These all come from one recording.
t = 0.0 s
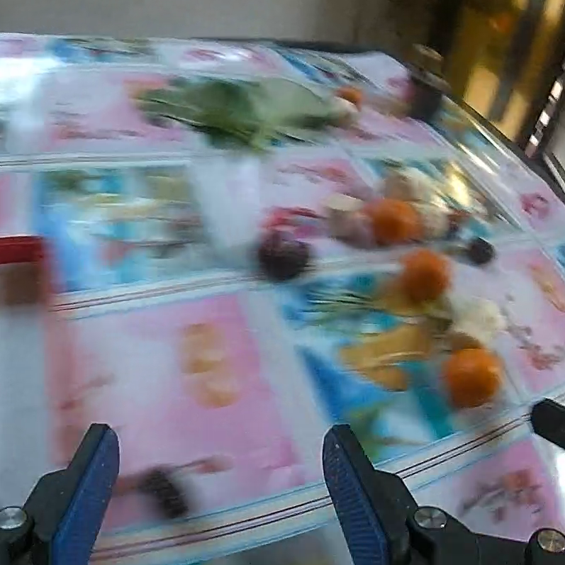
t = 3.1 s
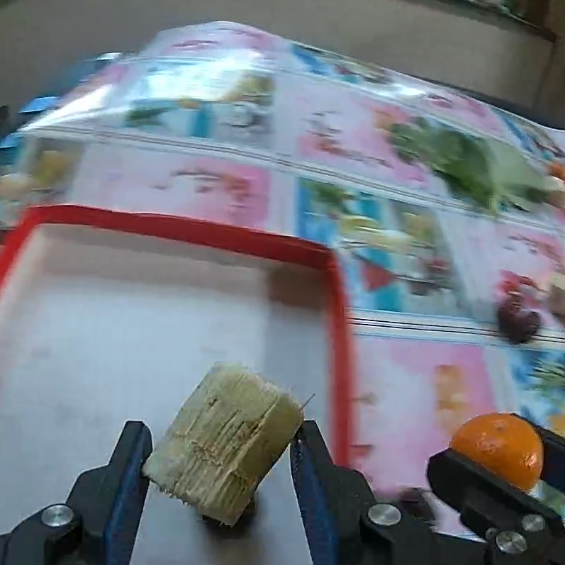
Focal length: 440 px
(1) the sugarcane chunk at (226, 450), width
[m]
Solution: Roughly 0.030 meters
